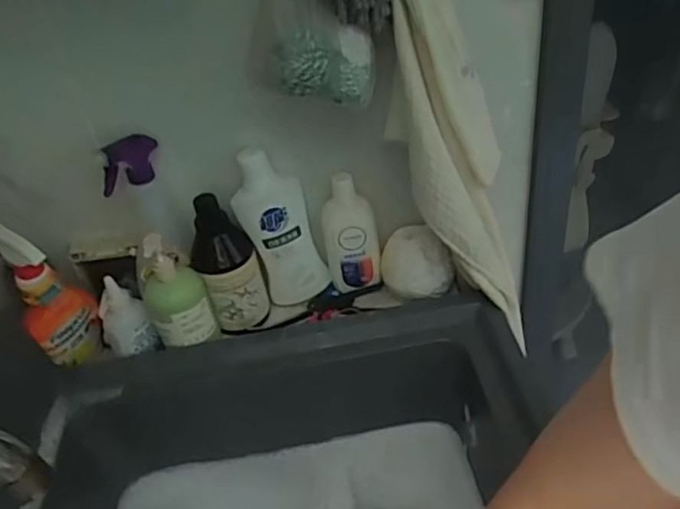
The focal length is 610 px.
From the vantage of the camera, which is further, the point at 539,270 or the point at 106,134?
the point at 539,270

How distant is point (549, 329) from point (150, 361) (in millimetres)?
1165

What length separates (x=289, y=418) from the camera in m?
0.816

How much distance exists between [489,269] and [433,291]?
103 millimetres

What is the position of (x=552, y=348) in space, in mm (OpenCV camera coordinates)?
(595, 264, 1675)

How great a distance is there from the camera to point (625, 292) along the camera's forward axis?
27.5 centimetres

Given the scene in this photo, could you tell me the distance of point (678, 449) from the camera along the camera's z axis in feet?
0.815

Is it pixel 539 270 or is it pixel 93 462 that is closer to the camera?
pixel 93 462

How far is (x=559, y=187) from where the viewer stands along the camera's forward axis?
1300 mm

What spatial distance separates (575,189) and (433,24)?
84.9 cm

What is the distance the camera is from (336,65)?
2.077 feet

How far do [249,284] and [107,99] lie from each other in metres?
0.291

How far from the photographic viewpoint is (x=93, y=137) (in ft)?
2.510

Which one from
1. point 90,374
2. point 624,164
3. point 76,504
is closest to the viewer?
point 76,504

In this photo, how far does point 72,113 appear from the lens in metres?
0.745

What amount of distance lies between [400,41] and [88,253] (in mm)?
511

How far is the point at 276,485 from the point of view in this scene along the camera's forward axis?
0.802 metres

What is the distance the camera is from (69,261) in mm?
850

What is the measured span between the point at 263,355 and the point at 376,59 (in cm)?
39.0

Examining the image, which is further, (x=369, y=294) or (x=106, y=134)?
(x=369, y=294)

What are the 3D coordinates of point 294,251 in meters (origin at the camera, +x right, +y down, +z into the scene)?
(-0.064, -0.005, 0.854)

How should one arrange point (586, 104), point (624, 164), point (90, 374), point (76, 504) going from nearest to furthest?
point (76, 504) → point (90, 374) → point (586, 104) → point (624, 164)

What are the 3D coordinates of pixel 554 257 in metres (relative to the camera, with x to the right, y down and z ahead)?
(0.532, 0.007, 1.482)
